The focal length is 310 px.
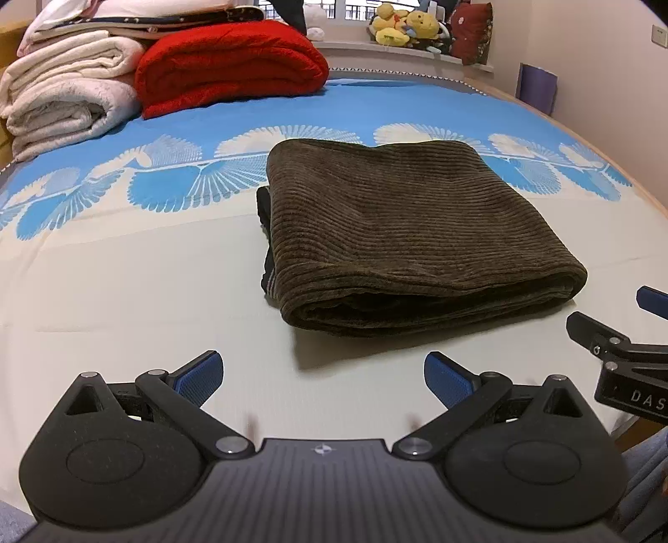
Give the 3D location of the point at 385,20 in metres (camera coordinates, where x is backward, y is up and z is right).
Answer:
(-1.150, 1.311, 0.301)

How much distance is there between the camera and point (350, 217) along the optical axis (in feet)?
0.882

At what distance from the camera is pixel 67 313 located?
253 millimetres

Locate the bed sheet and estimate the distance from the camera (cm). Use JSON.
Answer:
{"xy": [125, 284], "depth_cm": 28.7}

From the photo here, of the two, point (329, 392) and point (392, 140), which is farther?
point (392, 140)

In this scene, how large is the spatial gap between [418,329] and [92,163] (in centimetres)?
75.1

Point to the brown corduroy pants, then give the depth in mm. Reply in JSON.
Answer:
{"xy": [418, 234], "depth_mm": 273}

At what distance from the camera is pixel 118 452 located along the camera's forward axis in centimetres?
4.9

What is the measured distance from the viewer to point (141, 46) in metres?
0.635

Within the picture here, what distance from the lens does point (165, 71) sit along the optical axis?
0.644m

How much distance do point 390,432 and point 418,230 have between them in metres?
0.179

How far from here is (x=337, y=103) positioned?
2.512 ft

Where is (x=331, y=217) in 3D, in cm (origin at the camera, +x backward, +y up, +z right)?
(-24.9, 5.0, 0.4)

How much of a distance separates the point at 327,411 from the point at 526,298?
0.199 metres

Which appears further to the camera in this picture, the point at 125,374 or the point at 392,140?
the point at 392,140

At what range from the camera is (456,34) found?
45.28 inches

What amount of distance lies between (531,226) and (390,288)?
0.753 feet

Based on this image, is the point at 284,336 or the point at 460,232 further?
the point at 460,232

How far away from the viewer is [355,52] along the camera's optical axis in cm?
113.7
